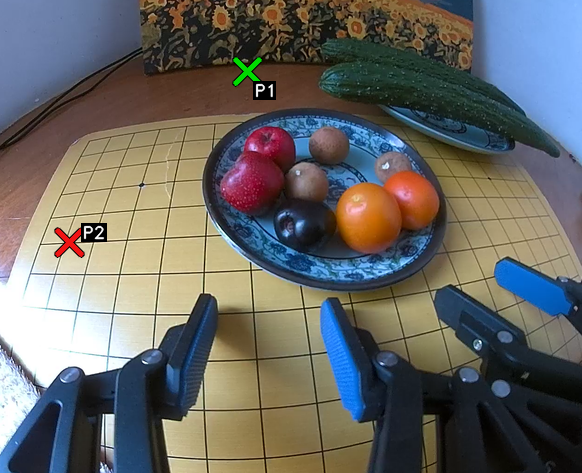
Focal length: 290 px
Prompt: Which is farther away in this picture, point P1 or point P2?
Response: Point P1

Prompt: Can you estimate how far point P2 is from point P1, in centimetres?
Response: Approximately 26.8 centimeters

